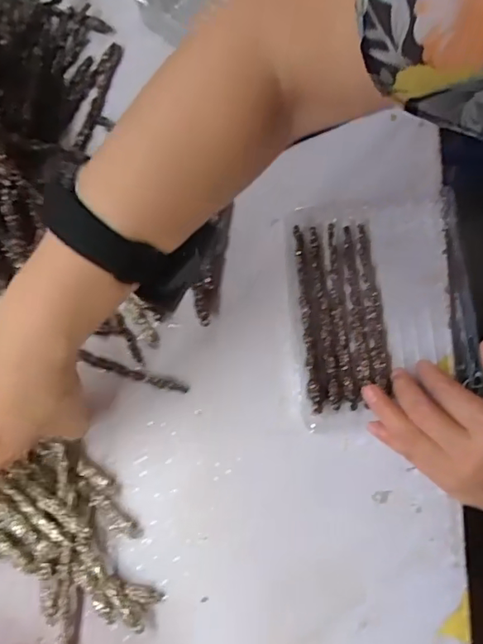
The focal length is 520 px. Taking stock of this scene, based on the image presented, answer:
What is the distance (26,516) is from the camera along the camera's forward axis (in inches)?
15.93

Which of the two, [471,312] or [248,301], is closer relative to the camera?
[471,312]

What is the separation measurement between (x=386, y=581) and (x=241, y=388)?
0.615 ft

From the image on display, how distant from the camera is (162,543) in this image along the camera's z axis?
15.96 inches

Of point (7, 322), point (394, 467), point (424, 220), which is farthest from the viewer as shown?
point (424, 220)

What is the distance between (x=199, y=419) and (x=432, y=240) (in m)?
0.24

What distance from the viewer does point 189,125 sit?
0.920 feet

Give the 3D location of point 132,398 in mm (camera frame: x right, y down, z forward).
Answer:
(-87, 65, 443)

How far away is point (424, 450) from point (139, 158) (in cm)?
26.1

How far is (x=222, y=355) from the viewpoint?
17.11 inches

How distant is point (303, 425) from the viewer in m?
0.41

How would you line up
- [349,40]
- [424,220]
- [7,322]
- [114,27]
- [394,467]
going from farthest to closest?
[114,27] → [424,220] → [394,467] → [7,322] → [349,40]

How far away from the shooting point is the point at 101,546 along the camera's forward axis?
16.21 inches

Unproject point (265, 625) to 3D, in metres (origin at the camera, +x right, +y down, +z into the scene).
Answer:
(0.019, 0.230, 0.375)

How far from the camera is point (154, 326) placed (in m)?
0.46

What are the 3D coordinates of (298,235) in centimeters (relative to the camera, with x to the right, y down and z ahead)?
(4.9, -7.0, 43.7)

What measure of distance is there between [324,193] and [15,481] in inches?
13.35

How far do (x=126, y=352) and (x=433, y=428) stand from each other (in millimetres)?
258

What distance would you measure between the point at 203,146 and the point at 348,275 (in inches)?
7.26

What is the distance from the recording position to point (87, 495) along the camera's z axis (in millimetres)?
422

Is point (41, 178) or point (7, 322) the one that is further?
point (41, 178)

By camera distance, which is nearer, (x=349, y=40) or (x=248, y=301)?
(x=349, y=40)

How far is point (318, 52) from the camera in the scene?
25.8 cm
